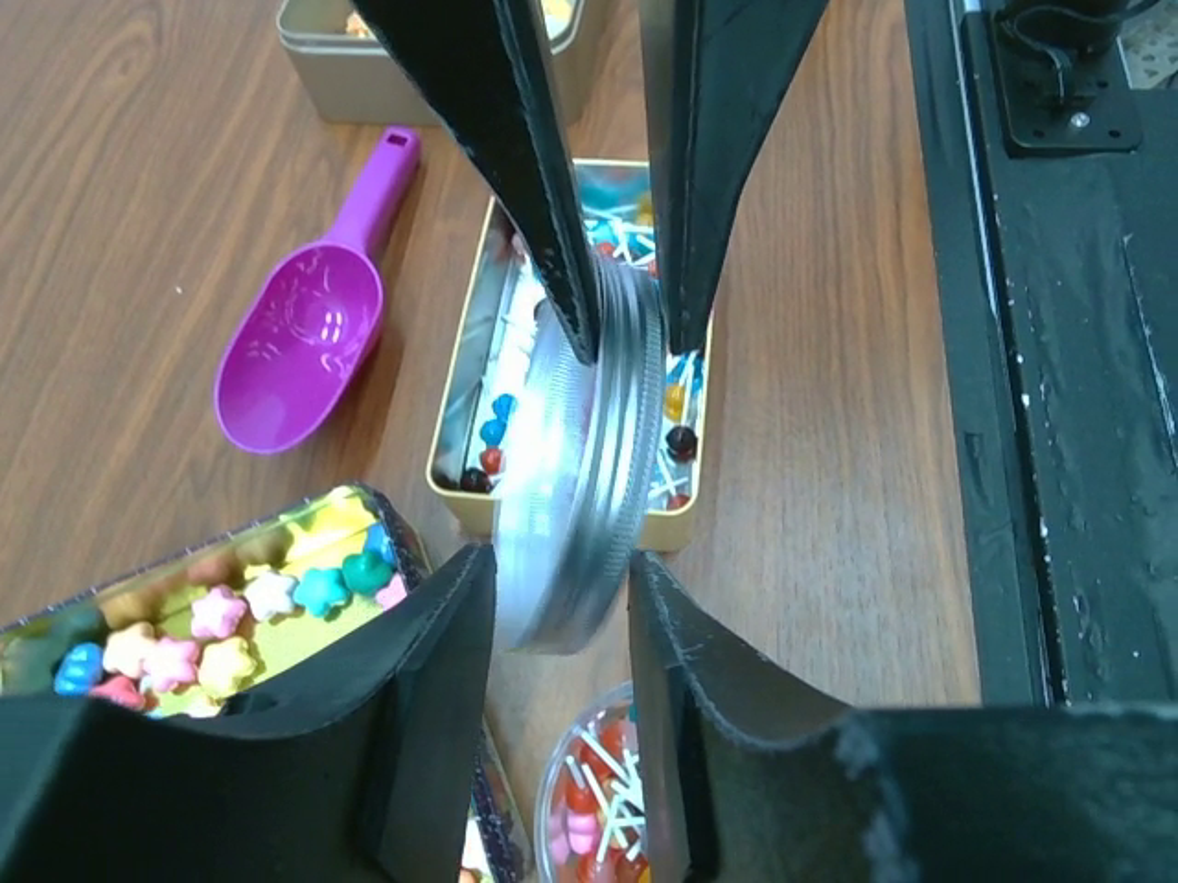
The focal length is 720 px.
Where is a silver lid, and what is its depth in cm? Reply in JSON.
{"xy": [586, 422], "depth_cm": 13.2}
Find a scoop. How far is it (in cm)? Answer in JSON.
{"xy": [308, 330], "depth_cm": 37.6}
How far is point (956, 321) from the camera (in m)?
0.38
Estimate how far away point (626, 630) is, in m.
0.32
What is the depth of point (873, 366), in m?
0.36
